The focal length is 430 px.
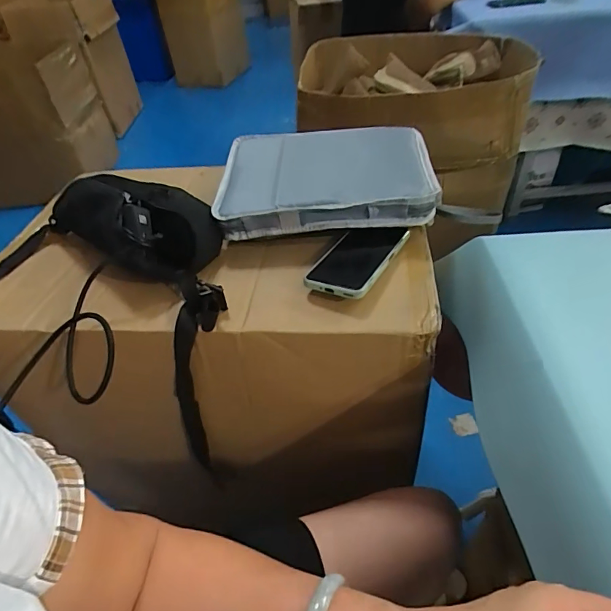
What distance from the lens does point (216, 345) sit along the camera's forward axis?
48.3cm

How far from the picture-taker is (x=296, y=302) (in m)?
0.500

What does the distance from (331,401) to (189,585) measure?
0.268 meters

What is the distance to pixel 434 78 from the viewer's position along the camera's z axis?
111.9 centimetres

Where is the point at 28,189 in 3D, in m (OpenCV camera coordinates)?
(-1.144, -0.479, 1.770)

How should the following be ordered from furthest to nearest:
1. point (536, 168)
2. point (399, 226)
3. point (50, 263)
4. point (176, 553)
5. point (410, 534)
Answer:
point (536, 168) > point (50, 263) > point (399, 226) > point (410, 534) > point (176, 553)

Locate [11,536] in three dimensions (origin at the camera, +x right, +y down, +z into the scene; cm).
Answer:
(-13.8, 10.8, 20.1)

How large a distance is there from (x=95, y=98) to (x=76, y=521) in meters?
2.109

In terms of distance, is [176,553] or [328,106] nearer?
[176,553]

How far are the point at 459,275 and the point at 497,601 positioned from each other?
35.9 cm

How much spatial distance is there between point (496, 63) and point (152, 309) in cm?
106.1

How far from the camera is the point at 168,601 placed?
28.6 cm

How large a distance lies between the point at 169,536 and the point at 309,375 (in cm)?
23.3

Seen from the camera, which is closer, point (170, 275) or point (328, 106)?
point (170, 275)

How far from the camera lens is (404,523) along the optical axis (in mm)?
476

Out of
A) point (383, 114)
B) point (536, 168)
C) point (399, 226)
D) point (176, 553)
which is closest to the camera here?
point (176, 553)

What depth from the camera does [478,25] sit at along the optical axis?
3.842ft

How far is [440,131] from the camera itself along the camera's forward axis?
1.024 metres

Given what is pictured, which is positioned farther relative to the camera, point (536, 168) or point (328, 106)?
point (536, 168)

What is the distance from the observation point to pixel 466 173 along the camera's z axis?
43.88 inches

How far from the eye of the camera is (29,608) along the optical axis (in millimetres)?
188

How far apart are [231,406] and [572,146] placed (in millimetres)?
1487

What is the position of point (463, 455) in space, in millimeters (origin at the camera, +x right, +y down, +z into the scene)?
(402, 382, 1095)
